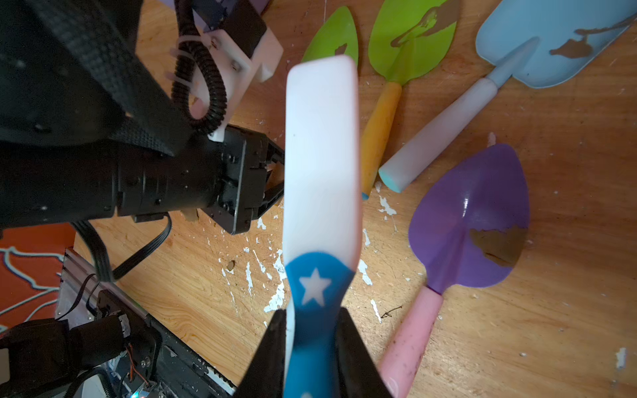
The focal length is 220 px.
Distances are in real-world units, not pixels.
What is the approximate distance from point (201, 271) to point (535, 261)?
1.176 feet

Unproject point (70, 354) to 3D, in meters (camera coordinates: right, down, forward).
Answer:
(-0.340, 0.211, 0.314)

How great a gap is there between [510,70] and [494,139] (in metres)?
0.048

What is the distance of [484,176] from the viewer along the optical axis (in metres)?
0.168

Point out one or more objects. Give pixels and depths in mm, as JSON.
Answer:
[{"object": "brush", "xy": [320, 155], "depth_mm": 76}]

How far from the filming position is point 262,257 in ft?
0.884

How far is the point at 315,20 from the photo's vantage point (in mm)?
260

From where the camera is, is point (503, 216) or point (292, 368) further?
point (503, 216)

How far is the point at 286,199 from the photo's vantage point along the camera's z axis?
7.8cm

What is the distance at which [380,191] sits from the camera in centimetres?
21.2

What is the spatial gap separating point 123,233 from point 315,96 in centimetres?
50.7

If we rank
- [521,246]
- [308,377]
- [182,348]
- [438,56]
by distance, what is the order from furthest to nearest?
1. [182,348]
2. [438,56]
3. [521,246]
4. [308,377]

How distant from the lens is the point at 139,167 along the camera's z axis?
5.14 inches

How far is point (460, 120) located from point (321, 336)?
0.590ft

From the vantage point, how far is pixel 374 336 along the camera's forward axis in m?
0.205

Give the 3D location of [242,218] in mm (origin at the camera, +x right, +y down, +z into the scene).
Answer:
(-54, 18, 173)

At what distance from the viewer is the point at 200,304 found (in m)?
0.314

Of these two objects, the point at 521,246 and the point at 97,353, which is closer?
the point at 521,246
